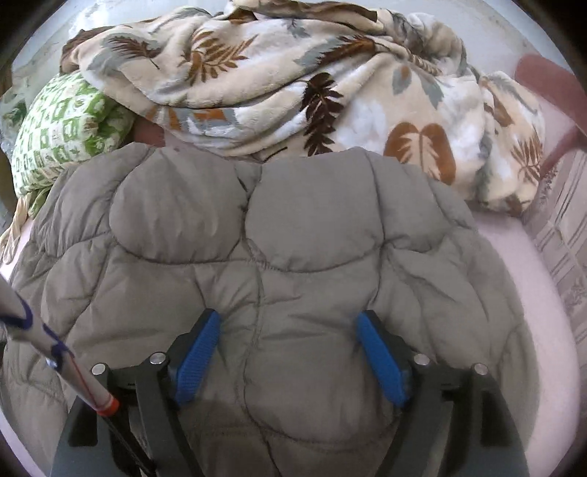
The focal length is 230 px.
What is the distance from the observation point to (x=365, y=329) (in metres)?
0.098

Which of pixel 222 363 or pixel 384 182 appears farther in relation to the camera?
pixel 384 182

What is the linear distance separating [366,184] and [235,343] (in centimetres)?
12.1

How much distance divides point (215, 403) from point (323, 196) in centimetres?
12.5

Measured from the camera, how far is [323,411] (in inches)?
3.25

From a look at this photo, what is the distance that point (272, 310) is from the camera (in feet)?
0.373

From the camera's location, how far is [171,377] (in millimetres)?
62

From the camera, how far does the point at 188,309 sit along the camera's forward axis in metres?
0.108

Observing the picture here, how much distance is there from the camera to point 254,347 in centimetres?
10.4

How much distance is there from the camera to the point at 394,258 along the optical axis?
12.6cm

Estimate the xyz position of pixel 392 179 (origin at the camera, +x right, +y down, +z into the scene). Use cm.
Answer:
(7.0, -5.1, 13.9)

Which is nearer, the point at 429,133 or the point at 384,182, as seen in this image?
the point at 384,182

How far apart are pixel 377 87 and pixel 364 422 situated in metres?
0.346

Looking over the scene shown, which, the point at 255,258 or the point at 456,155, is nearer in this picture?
the point at 255,258

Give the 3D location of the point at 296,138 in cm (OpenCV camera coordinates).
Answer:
(0.9, -14.7, 26.5)

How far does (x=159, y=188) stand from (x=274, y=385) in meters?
0.120

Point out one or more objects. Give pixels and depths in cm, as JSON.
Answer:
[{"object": "leaf-print fleece blanket", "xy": [294, 84], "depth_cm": 22.6}]

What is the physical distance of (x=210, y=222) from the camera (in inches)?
4.74
